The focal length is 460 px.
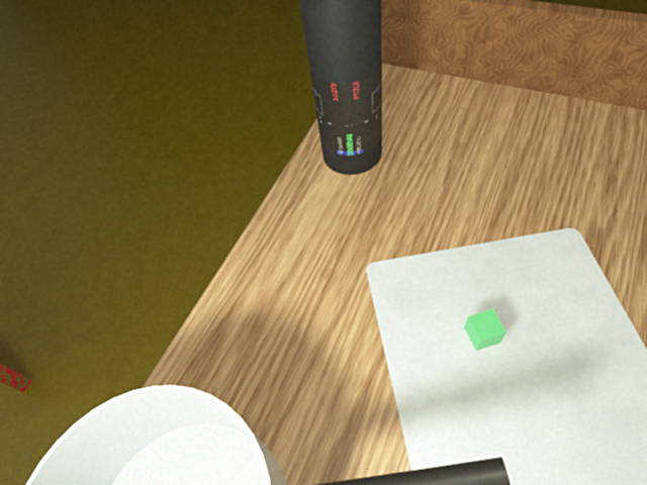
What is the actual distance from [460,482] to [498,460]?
0.030 m

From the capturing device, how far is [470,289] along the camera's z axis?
539 mm

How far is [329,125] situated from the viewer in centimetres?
59.7

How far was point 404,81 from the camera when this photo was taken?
0.766 m

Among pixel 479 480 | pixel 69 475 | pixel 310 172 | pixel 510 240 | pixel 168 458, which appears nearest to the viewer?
pixel 479 480

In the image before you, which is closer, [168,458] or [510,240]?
[168,458]

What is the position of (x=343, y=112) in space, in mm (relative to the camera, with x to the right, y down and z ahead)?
(24, -160, 569)

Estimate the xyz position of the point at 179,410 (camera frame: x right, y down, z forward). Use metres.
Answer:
(-0.138, 0.162, 0.443)

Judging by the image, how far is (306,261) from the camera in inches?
23.11

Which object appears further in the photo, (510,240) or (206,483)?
(510,240)

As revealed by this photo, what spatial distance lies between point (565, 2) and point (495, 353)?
6.841 ft

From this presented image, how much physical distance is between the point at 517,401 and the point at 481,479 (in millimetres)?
182

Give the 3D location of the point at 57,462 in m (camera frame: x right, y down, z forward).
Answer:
(-0.220, 0.182, 0.382)

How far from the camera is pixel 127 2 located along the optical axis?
7.906 feet

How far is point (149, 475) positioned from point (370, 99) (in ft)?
1.572

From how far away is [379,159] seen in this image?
2.194ft

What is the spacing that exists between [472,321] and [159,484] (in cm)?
35.5

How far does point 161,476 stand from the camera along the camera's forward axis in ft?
1.502

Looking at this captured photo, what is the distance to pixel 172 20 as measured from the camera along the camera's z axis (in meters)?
2.260

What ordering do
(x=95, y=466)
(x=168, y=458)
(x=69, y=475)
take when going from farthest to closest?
(x=168, y=458)
(x=95, y=466)
(x=69, y=475)

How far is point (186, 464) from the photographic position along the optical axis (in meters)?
0.462

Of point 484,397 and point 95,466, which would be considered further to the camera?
point 484,397

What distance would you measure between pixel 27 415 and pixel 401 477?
125.0 cm
